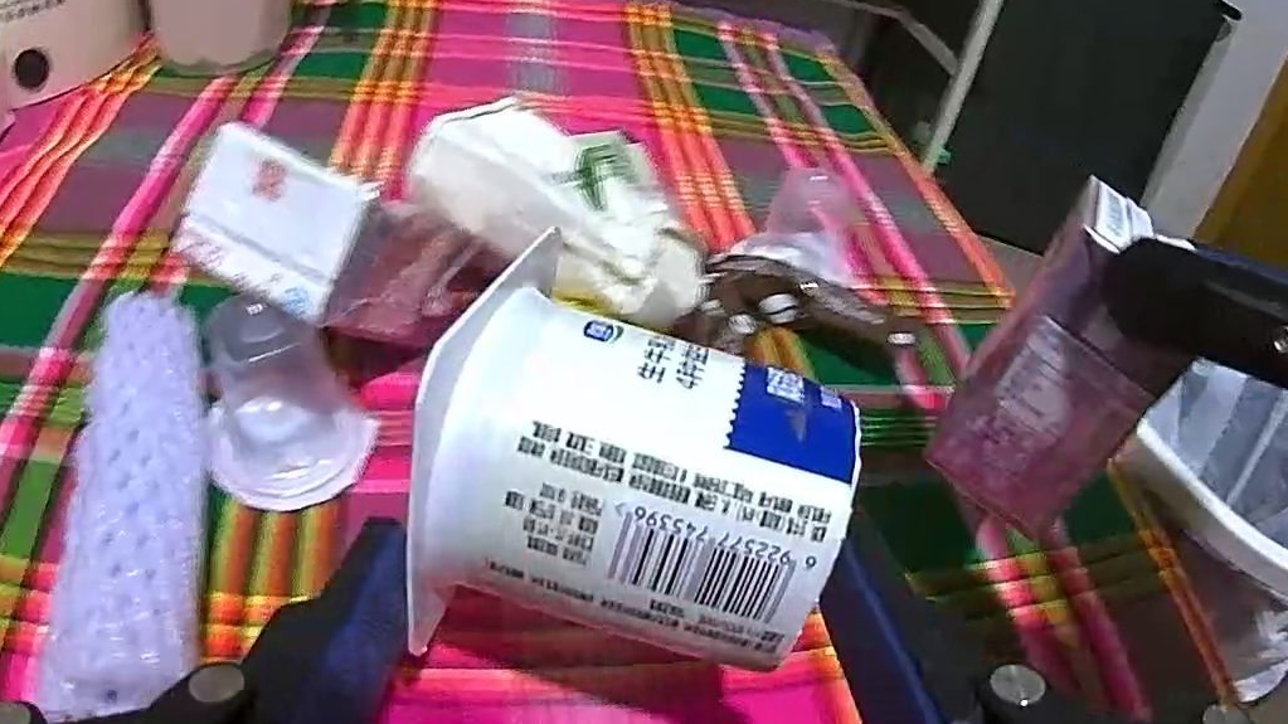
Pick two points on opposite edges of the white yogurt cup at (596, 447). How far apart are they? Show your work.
Actual size ≈ 6.2 cm
Opposite edges: (412, 438), (859, 462)
Apparent size = √((859 - 412)² + (462 - 438)²) = 448 px
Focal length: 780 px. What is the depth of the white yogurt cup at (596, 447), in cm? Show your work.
Distance from the camera = focal length × actual size / apparent size = 780 × 6.2 / 448 = 10.8 cm
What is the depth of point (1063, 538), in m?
0.211
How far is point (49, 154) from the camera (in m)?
0.258
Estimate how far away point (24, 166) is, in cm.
24.7
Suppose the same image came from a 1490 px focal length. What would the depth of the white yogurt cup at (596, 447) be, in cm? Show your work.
Distance from the camera = focal length × actual size / apparent size = 1490 × 6.2 / 448 = 20.6 cm
